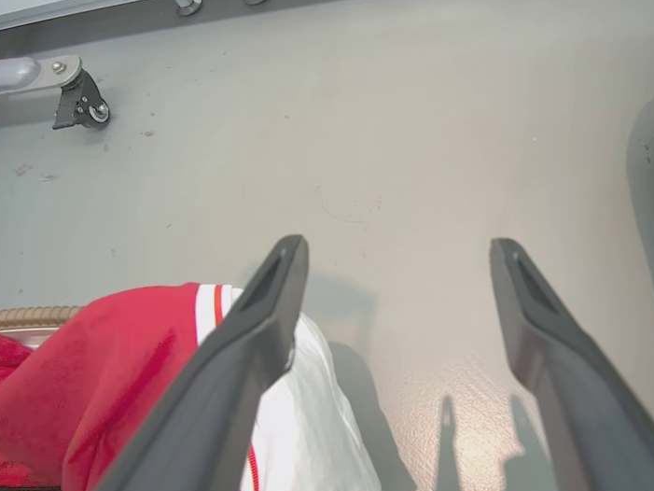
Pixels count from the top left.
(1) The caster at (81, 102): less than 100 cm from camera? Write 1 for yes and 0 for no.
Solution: 1
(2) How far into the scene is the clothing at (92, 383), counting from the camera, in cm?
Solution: Close to 24.9 cm.
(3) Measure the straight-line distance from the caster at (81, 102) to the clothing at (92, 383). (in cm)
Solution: My estimate is 41.3 cm.
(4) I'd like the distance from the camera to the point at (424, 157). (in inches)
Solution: That's 16.9 in.
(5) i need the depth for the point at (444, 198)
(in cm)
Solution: It's roughly 40.5 cm from the lens.
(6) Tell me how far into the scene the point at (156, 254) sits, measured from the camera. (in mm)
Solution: 483 mm from the camera.
